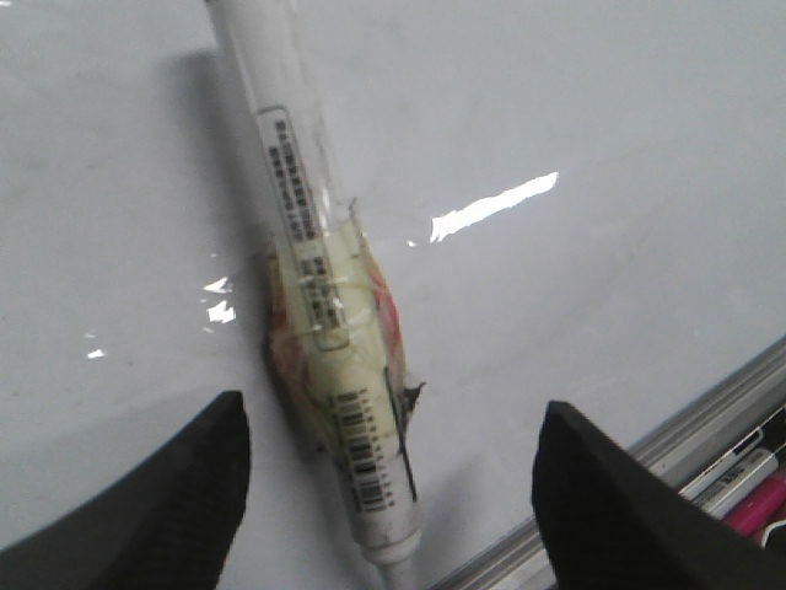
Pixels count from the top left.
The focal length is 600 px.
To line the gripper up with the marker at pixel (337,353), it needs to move 0.4 in left.
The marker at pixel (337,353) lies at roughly 4.3 in from the camera.
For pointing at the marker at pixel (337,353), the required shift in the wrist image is up.
